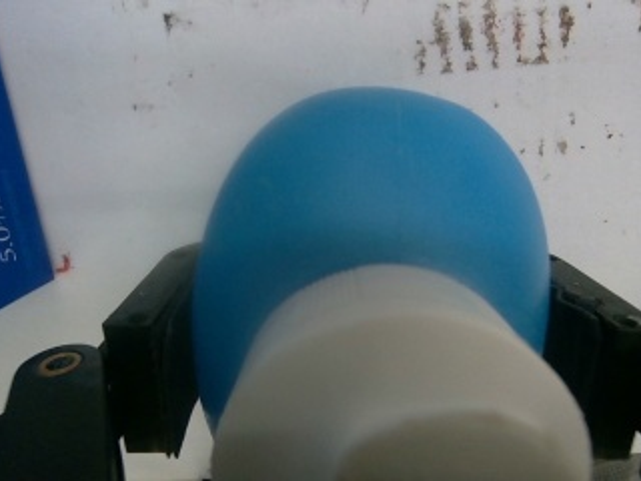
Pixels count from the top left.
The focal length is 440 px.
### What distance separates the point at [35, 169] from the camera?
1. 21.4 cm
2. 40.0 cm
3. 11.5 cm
1

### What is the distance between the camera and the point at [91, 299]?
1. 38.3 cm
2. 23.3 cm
2

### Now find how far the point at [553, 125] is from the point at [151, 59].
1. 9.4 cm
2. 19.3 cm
2

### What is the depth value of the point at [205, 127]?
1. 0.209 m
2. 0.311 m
1

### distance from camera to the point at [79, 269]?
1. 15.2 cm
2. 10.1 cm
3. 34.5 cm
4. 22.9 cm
4

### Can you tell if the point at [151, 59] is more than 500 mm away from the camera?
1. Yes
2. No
2

